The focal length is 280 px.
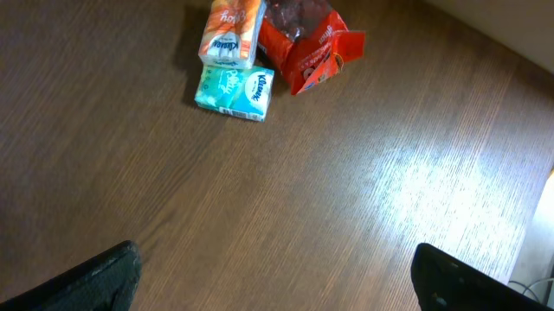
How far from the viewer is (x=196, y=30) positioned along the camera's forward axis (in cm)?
32.7

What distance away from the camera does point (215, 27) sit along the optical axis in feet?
0.91

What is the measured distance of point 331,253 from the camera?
12.30 inches

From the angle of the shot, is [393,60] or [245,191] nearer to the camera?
[245,191]

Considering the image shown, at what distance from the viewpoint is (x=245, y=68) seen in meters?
0.29

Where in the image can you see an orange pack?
(232,30)

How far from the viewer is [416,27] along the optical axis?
35.8 cm

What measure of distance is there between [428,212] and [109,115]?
1.249 feet

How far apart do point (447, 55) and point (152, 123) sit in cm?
37.3

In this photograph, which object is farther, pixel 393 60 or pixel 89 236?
pixel 393 60

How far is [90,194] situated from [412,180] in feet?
1.18

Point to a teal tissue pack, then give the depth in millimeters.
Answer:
[235, 90], 292 millimeters

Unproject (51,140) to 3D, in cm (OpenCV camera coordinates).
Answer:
(-23.7, -1.5, 29.6)

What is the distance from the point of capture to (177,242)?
29.7cm

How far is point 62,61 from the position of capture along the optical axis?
30.7 cm

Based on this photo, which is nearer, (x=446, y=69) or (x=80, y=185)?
(x=80, y=185)

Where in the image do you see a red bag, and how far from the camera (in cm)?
(307,43), 28.6 cm

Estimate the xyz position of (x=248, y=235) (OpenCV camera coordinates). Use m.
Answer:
(-0.028, 0.088, 0.305)

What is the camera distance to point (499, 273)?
13.04 inches
